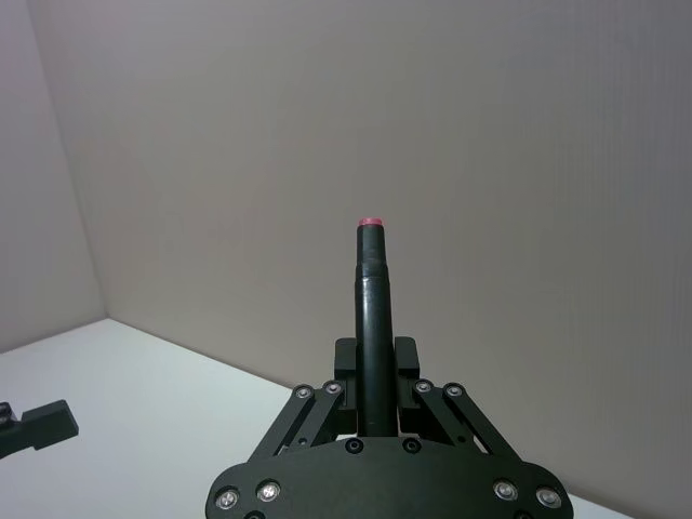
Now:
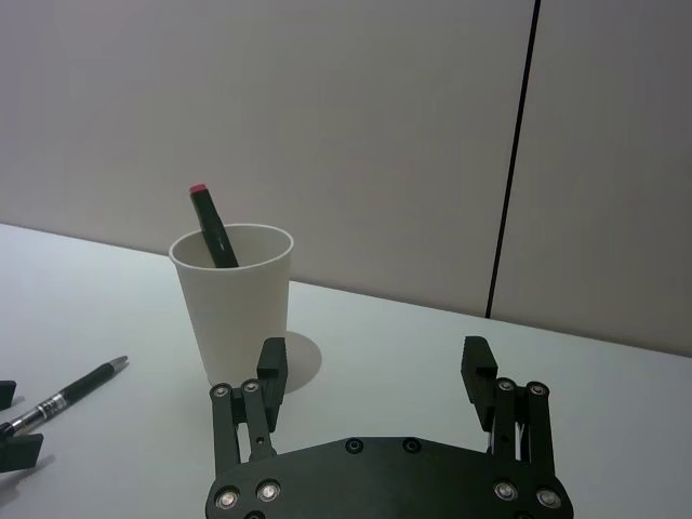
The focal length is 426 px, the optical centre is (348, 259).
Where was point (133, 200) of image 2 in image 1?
[273, 325]
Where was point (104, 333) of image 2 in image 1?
out of view
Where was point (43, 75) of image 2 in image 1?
[194, 193]
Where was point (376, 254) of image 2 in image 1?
[635, 444]
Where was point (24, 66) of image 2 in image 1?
[179, 187]
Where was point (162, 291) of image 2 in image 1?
hidden
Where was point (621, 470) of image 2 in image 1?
out of view
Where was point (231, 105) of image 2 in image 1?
[386, 211]
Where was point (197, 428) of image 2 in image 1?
out of view
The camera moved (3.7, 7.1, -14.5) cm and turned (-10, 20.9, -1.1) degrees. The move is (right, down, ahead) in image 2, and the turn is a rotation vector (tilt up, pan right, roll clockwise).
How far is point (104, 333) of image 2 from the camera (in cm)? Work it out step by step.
Match in image 1: out of view, so can't triangulate
Depth ≈ 40.4 cm
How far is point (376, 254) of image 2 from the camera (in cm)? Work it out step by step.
Match in image 1: (635, 444)
Lens distortion: small
Corrected for the turn = (635, 444) rotated by (10, -20.9, 1.1) degrees = (436, 344)
Parallax in y = 344 - 254 = 90 px
Pixels from centre = 344 - 259 = 85 px
Depth = (focal length · move down - pixels from centre · move ahead) / parallax = (426 · 7.1 - 85 · (-14.5)) / 90 = (3024.6 - (-1232.5)) / 90 = 4257.1 / 90 = 47.3 cm
